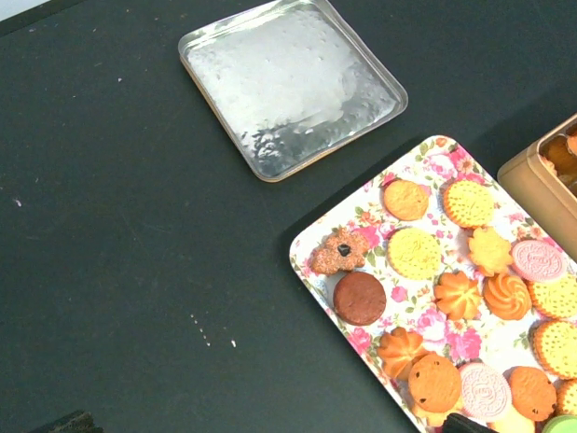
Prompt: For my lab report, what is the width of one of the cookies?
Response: It's about 5.0 cm across.

